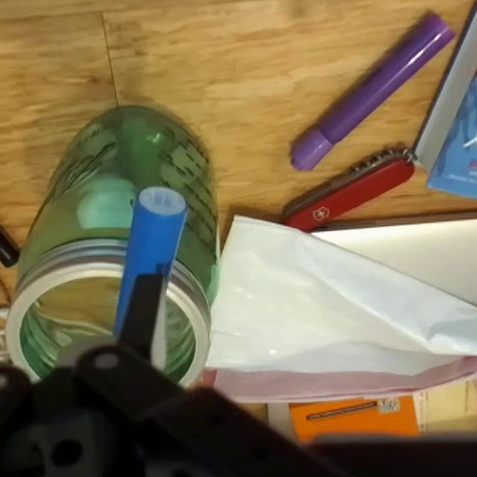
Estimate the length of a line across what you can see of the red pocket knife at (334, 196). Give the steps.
Actual span ≈ 9.1 cm
Opposite edges: (283, 223), (412, 157)
Apparent span = √((412 − 283)² + (223 − 157)²) = 145 px
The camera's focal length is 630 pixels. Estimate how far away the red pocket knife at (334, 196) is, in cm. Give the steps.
Distance = focal length × actual span ÷ apparent span = 630 × 9.1 ÷ 145 = 39.5 cm
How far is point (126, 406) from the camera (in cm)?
10.1
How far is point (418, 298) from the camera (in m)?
0.434
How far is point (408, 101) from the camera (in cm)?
38.8
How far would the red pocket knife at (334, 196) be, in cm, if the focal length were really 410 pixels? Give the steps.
Distance = focal length × actual span ÷ apparent span = 410 × 9.1 ÷ 145 = 25.7 cm
